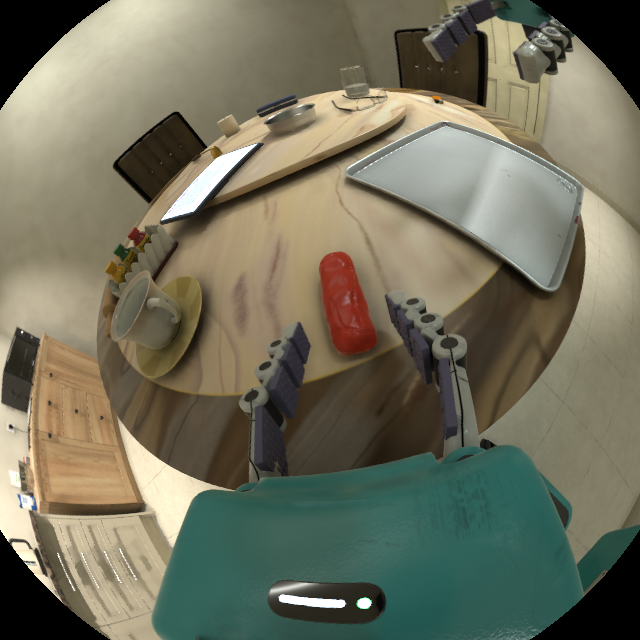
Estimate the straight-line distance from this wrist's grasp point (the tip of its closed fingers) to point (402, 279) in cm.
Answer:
9.3

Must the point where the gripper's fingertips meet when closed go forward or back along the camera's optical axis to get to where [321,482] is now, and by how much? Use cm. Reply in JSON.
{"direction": "back", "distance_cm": 10.5}

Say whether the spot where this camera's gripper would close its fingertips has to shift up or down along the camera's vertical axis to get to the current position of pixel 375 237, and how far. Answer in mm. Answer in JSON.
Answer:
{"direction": "up", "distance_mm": 97}

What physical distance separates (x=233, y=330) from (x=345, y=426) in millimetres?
154

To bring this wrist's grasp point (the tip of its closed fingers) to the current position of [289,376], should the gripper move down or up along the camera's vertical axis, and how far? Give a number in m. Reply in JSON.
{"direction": "down", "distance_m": 0.024}

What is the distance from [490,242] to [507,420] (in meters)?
0.87

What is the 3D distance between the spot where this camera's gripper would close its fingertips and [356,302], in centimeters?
3.8

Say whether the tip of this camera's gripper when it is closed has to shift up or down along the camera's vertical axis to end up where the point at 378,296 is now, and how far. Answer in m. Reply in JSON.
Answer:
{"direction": "up", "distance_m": 0.030}

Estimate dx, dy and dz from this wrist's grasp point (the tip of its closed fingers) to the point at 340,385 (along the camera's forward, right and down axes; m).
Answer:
(0.033, -0.001, 0.045)

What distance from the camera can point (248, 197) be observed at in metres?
0.36

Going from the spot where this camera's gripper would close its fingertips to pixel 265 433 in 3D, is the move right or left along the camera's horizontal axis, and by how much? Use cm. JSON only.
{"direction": "left", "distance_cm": 3.9}

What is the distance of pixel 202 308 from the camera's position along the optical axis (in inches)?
10.77

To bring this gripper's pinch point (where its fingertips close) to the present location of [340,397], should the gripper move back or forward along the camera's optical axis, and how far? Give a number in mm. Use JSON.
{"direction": "forward", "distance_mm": 29}

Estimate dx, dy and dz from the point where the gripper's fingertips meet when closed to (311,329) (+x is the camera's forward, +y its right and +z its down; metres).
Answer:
(0.063, -0.025, 0.000)

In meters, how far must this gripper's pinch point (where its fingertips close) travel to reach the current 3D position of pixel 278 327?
0.10

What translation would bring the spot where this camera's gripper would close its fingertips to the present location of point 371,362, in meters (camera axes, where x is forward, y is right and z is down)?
(0.033, 0.024, 0.026)

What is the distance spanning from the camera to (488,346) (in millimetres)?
153

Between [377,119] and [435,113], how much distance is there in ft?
0.68

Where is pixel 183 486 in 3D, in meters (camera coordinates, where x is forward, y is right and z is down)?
(0.919, -0.787, 0.960)

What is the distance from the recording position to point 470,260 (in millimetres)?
188
